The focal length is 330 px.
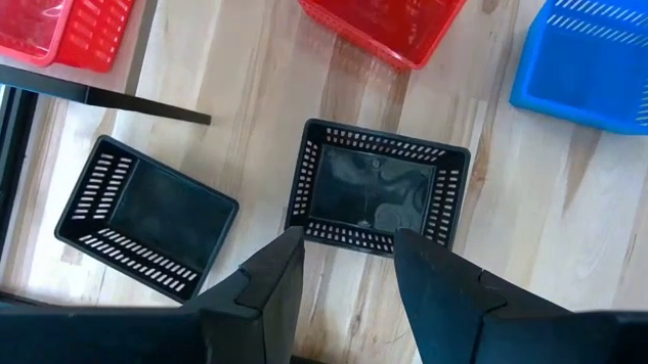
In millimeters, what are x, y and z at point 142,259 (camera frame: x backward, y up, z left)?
(-350, -82, 193)

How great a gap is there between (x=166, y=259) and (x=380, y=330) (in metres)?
0.253

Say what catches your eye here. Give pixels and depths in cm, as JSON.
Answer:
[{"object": "black basket", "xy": [376, 191], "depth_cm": 36.4}]

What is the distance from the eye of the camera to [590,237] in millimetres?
358

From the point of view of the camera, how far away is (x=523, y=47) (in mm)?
356

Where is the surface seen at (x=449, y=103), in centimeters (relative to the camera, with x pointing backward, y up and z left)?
(-36.4, 8.6, -13.9)

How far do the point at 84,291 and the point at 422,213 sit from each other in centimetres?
39.6

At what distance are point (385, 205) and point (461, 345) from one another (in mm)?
300

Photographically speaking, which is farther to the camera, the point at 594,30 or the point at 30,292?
the point at 30,292

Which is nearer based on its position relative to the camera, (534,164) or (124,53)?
(124,53)

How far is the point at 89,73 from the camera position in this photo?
220mm

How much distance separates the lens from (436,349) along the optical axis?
7.7cm

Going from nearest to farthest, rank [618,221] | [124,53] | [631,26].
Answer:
[124,53]
[631,26]
[618,221]

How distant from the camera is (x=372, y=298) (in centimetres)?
36.9

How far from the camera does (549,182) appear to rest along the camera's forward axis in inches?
14.15

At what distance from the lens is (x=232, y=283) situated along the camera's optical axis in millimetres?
67

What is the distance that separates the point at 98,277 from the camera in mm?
378

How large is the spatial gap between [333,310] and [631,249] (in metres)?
0.333
